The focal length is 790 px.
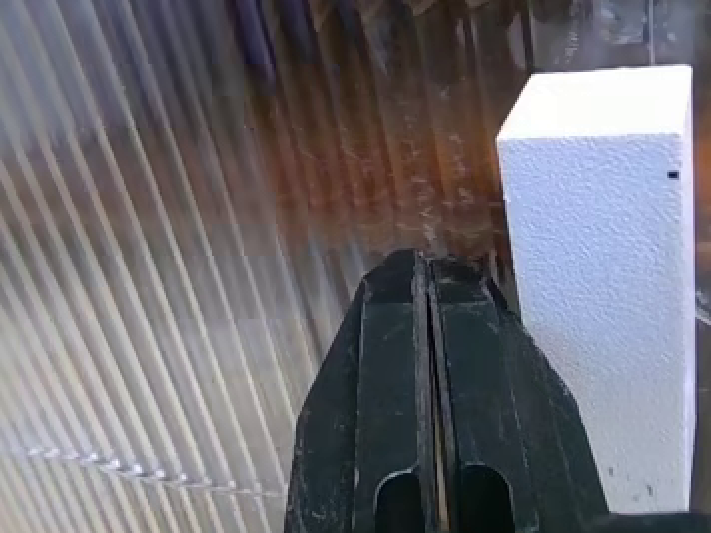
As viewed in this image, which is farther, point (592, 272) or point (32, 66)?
point (32, 66)

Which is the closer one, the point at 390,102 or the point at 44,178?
the point at 390,102

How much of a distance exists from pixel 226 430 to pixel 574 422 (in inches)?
5.55

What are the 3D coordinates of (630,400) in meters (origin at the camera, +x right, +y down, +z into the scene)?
(0.036, 0.018, 0.106)

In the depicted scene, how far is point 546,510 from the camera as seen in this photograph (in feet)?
0.227

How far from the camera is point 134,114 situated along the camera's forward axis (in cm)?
16.7

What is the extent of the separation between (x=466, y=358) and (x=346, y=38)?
0.068m

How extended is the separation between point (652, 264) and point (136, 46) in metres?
0.111

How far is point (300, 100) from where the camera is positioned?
5.53 inches

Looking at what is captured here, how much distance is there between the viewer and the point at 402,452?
0.072 m

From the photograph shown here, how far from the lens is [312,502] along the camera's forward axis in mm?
73

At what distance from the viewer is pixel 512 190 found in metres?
0.098

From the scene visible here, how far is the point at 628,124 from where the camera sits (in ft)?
0.295

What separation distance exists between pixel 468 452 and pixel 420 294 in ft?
0.104

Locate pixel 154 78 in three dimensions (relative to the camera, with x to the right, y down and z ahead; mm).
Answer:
(-41, -38, 158)

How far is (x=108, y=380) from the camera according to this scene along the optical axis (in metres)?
0.223

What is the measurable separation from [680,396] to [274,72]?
0.086m

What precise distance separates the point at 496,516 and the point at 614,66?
0.066 m

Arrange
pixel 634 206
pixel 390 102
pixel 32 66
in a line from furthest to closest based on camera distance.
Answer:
pixel 32 66 > pixel 390 102 > pixel 634 206

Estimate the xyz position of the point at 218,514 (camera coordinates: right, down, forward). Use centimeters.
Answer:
(-3.9, 7.2, 23.1)

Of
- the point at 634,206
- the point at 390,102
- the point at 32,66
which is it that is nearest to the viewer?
the point at 634,206

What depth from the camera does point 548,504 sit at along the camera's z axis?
2.74 inches

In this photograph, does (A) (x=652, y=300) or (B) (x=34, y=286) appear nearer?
(A) (x=652, y=300)
